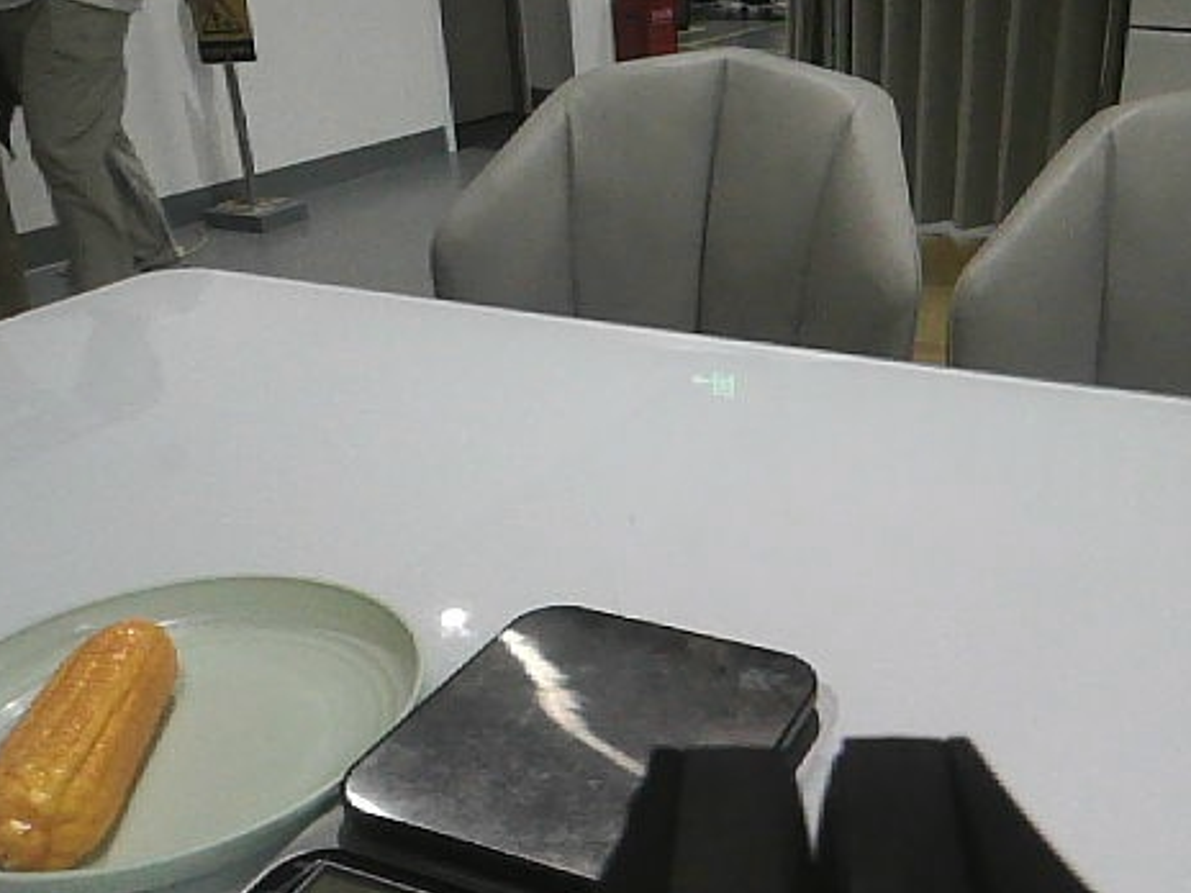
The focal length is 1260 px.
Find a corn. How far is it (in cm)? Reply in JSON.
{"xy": [52, 796], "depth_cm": 42.8}
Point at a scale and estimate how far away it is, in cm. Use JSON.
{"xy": [486, 809], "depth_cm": 42.6}
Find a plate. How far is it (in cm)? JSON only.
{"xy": [296, 668], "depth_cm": 55.4}
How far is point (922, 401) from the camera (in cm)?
86.3
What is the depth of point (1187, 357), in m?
1.14
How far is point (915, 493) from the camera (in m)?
0.73
